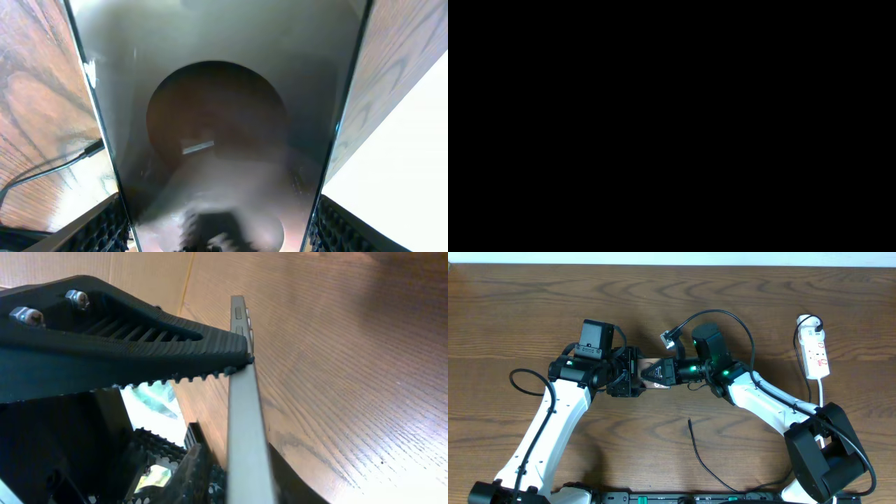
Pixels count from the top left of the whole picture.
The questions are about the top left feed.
Looking through the camera, point x=348, y=123 is about 47.2 cm away.
Looking at point x=382, y=15 and point x=46, y=197, the camera sits closer to point x=382, y=15.
Going straight from point x=380, y=238 to point x=13, y=152 covers 31.6 cm.
The image puts point x=13, y=152 at a depth of 23.5 cm.
Looking at point x=11, y=216 and point x=380, y=238, what sits nearer the lens is point x=380, y=238.
